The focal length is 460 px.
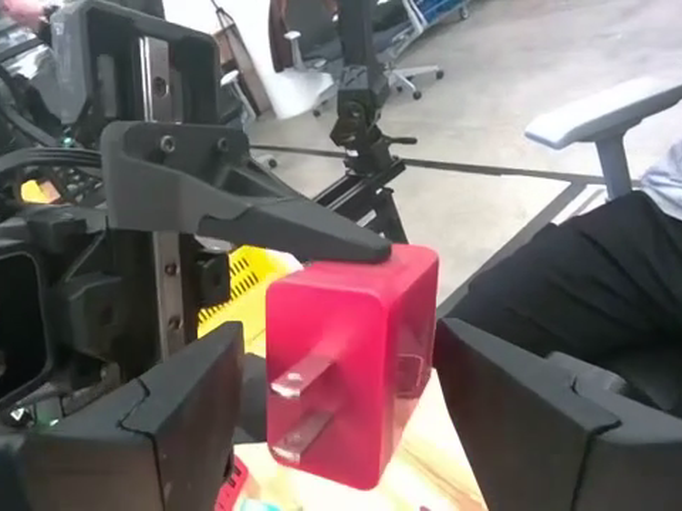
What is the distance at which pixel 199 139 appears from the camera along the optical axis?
0.472 ft

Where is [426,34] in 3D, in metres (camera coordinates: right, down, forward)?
(0.978, -2.545, 5.402)

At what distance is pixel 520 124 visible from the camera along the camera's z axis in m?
2.804

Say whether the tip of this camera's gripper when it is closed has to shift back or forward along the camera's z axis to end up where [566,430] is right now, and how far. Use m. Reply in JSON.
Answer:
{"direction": "back", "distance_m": 0.045}

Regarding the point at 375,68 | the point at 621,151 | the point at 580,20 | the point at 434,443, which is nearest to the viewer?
the point at 434,443

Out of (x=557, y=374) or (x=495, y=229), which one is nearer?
(x=557, y=374)

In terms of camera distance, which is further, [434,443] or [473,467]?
[434,443]

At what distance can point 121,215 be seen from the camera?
0.124 m

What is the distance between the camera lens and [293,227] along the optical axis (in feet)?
0.389

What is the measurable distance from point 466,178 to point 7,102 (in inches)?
99.07

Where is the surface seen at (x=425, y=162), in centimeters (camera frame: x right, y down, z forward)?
(51.4, -57.3, 289.7)

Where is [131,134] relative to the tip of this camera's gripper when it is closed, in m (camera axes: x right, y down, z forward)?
(-0.058, -0.054, 0.012)

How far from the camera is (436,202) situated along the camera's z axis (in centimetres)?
245.2

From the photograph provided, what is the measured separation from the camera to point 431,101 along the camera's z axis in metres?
3.783

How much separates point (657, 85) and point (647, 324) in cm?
43.2

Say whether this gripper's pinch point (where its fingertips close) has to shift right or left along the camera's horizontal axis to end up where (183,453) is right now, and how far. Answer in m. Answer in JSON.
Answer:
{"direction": "left", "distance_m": 0.024}

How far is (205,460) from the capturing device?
0.075m

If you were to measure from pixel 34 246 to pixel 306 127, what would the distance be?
448.3 centimetres

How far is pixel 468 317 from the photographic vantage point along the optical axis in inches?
29.46

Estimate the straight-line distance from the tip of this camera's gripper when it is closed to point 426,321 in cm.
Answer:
2.2

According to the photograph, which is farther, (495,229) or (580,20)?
(580,20)

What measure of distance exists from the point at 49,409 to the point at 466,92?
3.645 m

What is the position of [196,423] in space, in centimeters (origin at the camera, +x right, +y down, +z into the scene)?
(-2.3, 2.6, 7.0)

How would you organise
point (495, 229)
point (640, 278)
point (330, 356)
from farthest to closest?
point (495, 229)
point (640, 278)
point (330, 356)

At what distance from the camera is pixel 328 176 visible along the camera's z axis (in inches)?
128.22

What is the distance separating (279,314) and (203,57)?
11.2 centimetres
